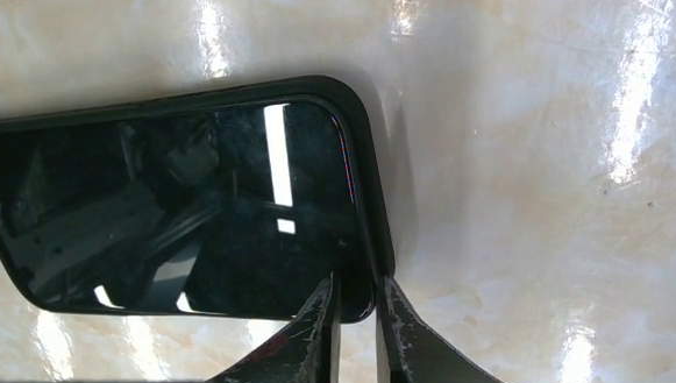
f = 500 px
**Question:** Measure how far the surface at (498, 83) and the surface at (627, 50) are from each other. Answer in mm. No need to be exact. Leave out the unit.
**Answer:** 32

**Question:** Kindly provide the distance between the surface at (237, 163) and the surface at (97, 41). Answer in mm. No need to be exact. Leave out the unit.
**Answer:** 58

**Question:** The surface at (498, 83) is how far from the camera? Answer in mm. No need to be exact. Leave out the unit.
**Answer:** 132

